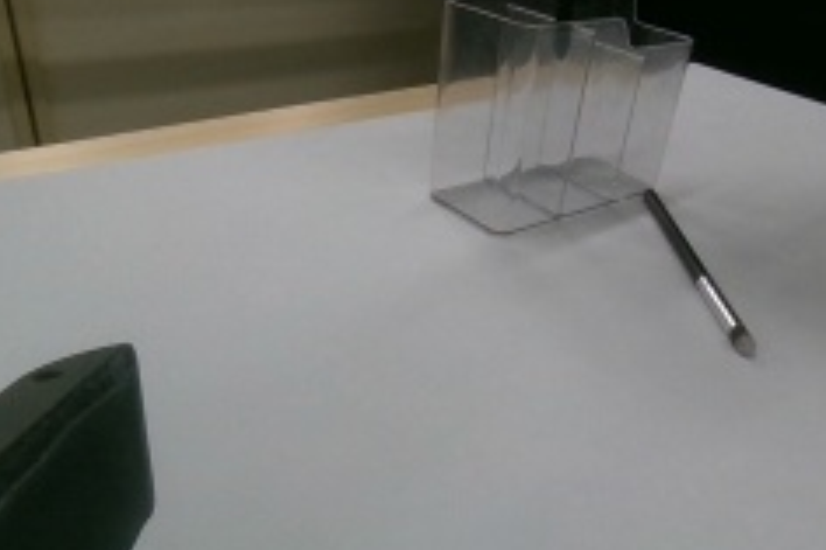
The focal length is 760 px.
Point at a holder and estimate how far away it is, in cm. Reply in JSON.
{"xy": [558, 99], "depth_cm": 34.5}
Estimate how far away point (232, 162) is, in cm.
42.1
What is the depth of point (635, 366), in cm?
29.1
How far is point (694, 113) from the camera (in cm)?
56.5
